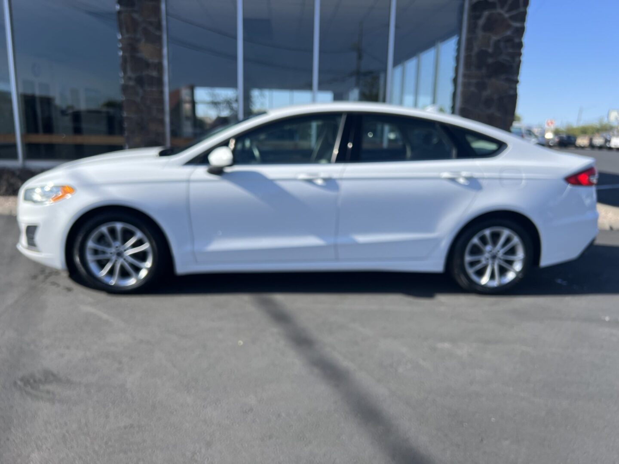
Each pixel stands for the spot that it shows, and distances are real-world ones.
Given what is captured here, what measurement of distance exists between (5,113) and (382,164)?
26.4 ft

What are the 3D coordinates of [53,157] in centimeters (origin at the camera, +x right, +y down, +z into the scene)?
(-473, -137, 904)

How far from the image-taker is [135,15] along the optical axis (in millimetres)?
8008

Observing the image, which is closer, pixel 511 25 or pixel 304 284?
pixel 304 284

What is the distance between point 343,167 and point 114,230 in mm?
1949

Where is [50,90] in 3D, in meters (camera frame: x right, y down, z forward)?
(-4.93, -2.69, 9.34)

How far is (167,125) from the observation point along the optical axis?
842 cm

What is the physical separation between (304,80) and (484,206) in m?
6.12

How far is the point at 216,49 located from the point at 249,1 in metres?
1.09

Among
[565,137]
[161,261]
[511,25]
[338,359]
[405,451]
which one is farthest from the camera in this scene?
[565,137]

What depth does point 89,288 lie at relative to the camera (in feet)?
13.9

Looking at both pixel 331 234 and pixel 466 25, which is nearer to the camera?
pixel 331 234

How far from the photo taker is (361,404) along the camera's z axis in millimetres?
2627

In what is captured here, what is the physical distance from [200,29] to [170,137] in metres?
2.14

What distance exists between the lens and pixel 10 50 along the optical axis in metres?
8.42

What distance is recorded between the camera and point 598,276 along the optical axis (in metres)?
4.93

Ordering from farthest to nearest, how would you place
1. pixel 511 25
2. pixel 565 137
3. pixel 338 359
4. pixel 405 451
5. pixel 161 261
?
pixel 565 137, pixel 511 25, pixel 161 261, pixel 338 359, pixel 405 451

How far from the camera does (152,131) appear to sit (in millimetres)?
8352

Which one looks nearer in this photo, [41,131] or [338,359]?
[338,359]

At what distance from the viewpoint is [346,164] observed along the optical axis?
407 cm

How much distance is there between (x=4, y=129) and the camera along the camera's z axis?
29.6 ft

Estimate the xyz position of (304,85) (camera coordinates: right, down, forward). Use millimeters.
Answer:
(-103, -2796, 9359)

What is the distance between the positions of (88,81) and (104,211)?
6.60 metres
